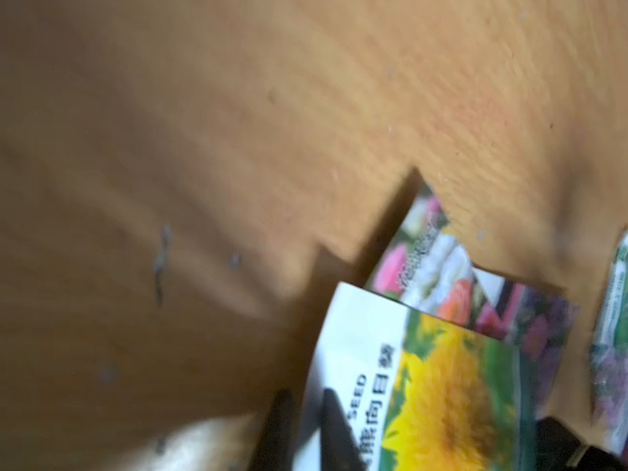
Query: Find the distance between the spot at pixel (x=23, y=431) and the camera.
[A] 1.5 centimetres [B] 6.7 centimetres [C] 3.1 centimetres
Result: [B] 6.7 centimetres
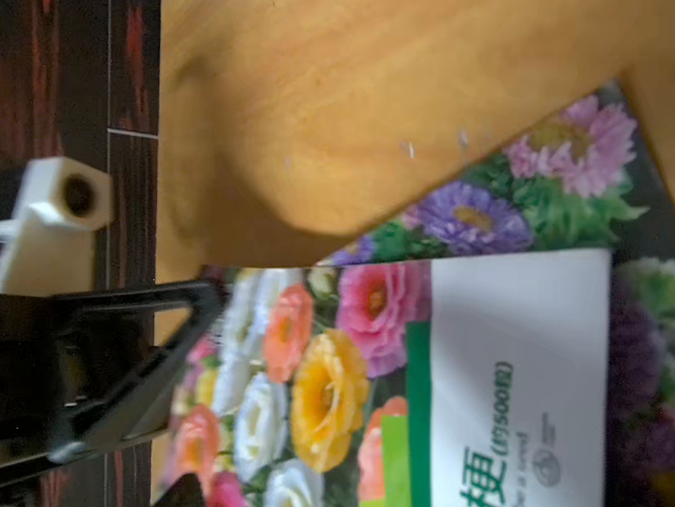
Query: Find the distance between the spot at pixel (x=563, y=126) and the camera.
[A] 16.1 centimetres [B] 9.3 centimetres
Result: [B] 9.3 centimetres
